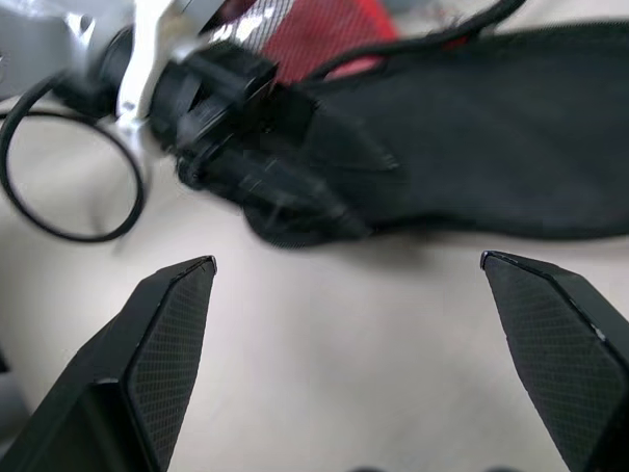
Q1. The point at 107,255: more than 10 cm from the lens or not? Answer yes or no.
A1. Yes.

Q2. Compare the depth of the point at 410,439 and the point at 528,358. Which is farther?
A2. The point at 410,439.

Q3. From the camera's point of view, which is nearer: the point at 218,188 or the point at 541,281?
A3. The point at 541,281.

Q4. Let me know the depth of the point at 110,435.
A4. Approx. 5.9 cm.

